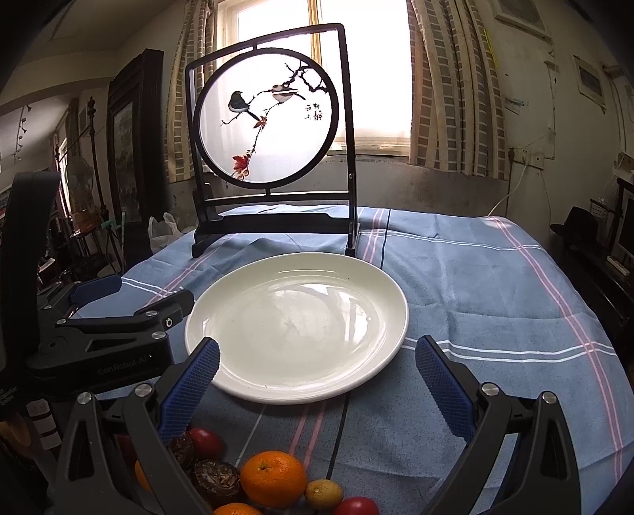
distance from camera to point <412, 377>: 8 inches
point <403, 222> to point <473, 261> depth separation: 7 inches
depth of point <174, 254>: 19 inches
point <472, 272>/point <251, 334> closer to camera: Point <251, 334>
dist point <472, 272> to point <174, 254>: 24 inches
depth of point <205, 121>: 16 inches
